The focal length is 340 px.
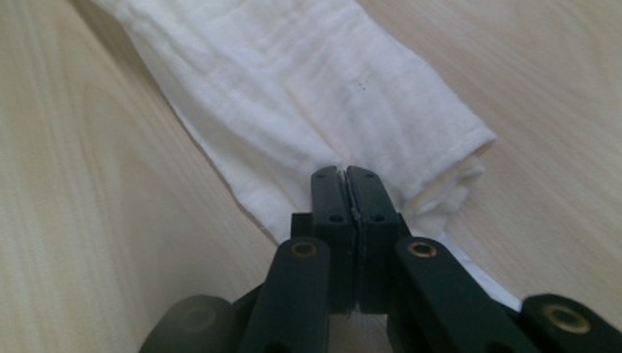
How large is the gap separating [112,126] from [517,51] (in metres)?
0.167

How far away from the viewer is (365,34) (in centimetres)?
12.7

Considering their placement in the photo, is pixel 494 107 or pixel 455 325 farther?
pixel 494 107

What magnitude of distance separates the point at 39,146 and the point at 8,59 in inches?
2.06

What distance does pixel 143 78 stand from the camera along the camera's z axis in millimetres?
140

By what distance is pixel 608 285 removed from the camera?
0.102m

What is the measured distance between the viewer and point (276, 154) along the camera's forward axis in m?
0.103

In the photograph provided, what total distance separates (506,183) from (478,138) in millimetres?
28

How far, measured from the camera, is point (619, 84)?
0.129 meters

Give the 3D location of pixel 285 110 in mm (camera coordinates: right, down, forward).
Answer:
(-9, -22, 114)

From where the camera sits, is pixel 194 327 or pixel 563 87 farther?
pixel 563 87

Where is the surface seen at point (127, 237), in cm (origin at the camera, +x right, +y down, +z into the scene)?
(-6.3, 2.1, 11.5)

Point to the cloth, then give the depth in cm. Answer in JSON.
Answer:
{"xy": [294, 89], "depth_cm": 12.2}

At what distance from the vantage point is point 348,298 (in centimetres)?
7.8

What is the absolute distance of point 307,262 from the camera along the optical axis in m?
0.067

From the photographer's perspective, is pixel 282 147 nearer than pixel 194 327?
No

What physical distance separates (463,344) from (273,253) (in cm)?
7.1

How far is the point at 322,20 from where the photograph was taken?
13.3cm
